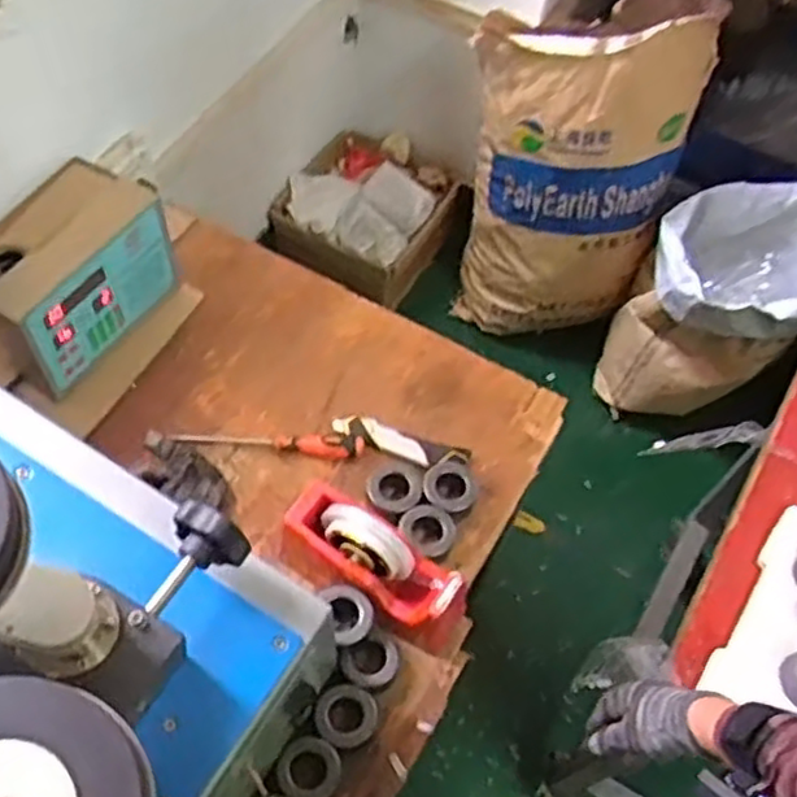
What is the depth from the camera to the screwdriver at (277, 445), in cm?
98.2
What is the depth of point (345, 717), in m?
0.815
